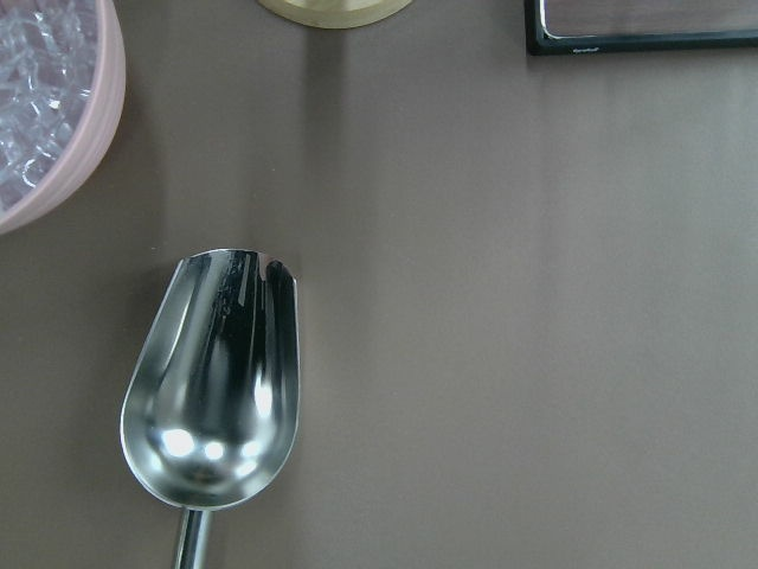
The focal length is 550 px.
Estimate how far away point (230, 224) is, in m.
0.34
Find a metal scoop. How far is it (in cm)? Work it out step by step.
Location: (209, 414)
Opposite edges: (179, 505), (267, 256)
Size in the image = √((267 - 179)² + (505 - 256)²) = 264 px
True size ≈ 14.9 cm
Distance from the camera = focal length × true size / size in the image = 550 × 14.9 / 264 = 31.0 cm
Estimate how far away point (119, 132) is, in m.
0.34
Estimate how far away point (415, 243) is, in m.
0.35
